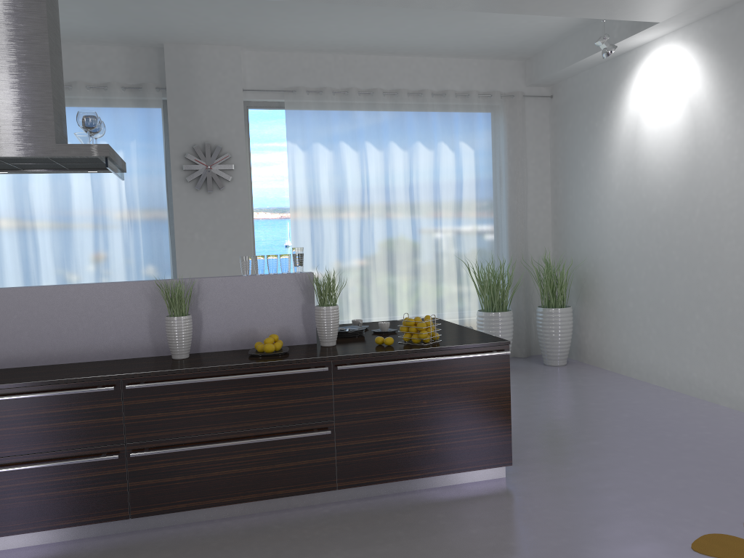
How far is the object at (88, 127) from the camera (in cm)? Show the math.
Endpoints: (76, 114), (94, 142)
True span ≈ 20.2 cm
Span in pixels = √((94 − 76)² + (142 − 114)²) = 33 px
Focal length ≈ 640 px
Depth = focal length × true span ÷ span in pixels = 640 × 20.2 ÷ 33 = 391.8 cm
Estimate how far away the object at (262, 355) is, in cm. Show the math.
Endpoints: (248, 353), (288, 351)
True span ≈ 23.7 cm
Span in pixels = √((288 − 248)² + (353 − 351)²) = 40 px
Depth = focal length × true span ÷ span in pixels = 640 × 23.7 ÷ 40 = 379.2 cm
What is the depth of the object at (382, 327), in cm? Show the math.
Endpoints: (371, 330), (397, 329)
True span ≈ 18.0 cm
Span in pixels = √((397 − 371)² + (330 − 329)²) = 26 px
Depth = focal length × true span ÷ span in pixels = 640 × 18.0 ÷ 26 = 443.1 cm
